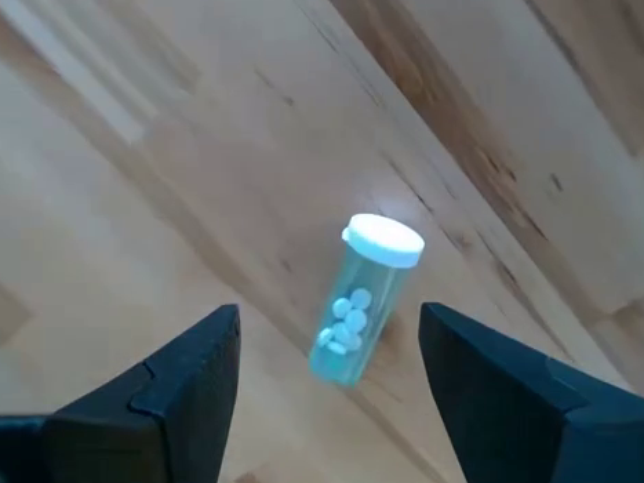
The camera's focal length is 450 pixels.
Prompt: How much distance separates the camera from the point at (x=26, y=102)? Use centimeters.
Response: around 16.2 cm

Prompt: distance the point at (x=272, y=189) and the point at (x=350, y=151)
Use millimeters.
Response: around 32 mm

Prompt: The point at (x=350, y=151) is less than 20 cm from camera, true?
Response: yes

